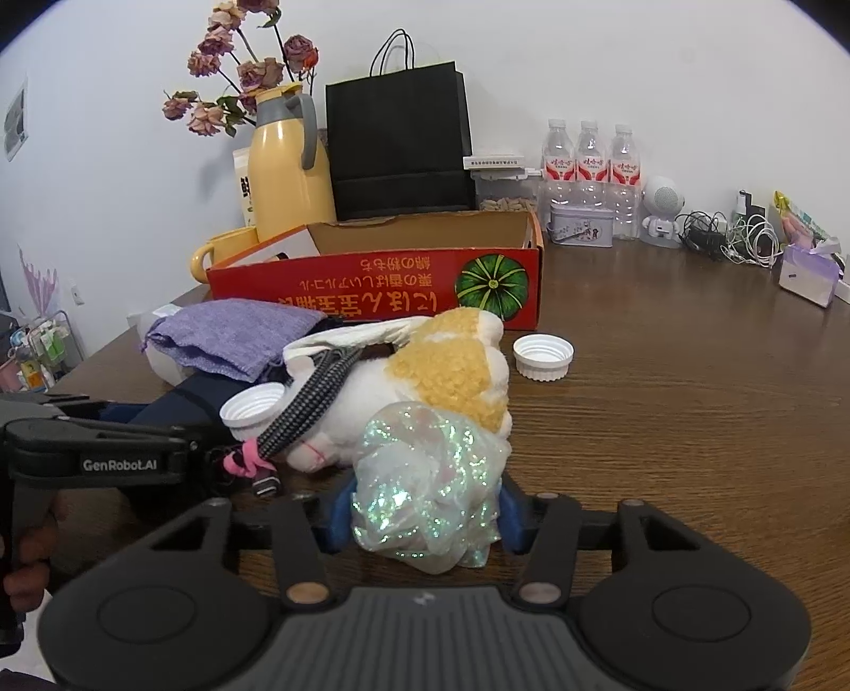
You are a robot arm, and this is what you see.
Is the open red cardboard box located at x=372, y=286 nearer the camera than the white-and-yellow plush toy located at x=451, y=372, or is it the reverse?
Between the open red cardboard box located at x=372, y=286 and the white-and-yellow plush toy located at x=451, y=372, the lens is nearest to the white-and-yellow plush toy.
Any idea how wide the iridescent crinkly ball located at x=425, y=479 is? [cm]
For the iridescent crinkly ball located at x=425, y=479, the width is 4.3 centimeters.
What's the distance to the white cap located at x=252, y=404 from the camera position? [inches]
The camera sees the white cap located at x=252, y=404 at a depth of 8.0 inches.
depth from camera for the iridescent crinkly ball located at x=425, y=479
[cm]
The distance from the camera to the iridescent crinkly ball located at x=425, y=479 is 11.1 centimeters.
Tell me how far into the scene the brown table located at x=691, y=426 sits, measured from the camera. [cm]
The brown table located at x=691, y=426 sits 20.4 centimeters from the camera.
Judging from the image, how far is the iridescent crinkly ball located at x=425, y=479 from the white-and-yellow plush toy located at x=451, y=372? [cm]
A straight line from the iridescent crinkly ball located at x=425, y=479 to the white-and-yellow plush toy located at x=451, y=372 would be 6.9 centimeters long.
